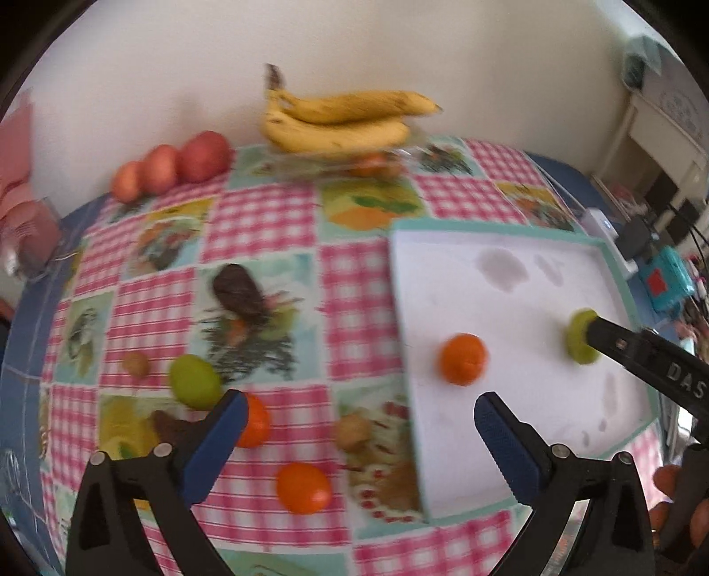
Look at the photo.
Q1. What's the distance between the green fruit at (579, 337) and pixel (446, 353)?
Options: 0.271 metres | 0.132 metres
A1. 0.132 metres

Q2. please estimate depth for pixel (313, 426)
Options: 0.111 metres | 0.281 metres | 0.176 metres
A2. 0.176 metres

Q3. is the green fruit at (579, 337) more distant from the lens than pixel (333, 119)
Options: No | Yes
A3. No

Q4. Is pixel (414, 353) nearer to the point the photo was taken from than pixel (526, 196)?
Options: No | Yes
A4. Yes

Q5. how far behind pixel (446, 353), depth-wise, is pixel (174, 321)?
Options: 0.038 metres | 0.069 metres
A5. 0.038 metres

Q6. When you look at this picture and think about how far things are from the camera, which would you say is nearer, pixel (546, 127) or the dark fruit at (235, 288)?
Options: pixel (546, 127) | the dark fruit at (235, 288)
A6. the dark fruit at (235, 288)

